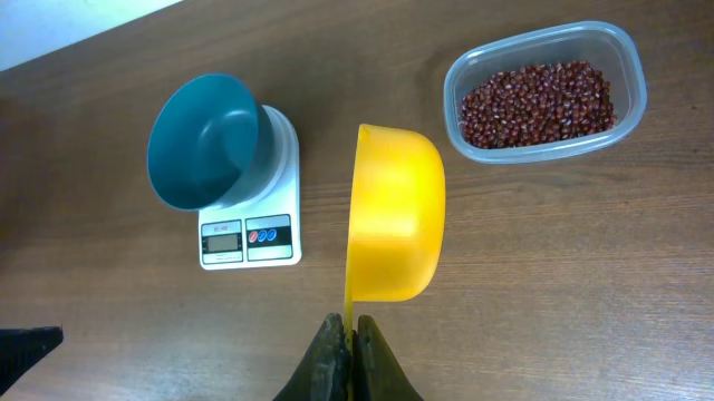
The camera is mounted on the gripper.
- closer to camera: the yellow scoop or the scale at (249, 232)?
[A] the scale
[B] the yellow scoop
- [B] the yellow scoop
- How long is the yellow scoop physically?
[A] 0.03 m
[B] 0.05 m
- [B] 0.05 m
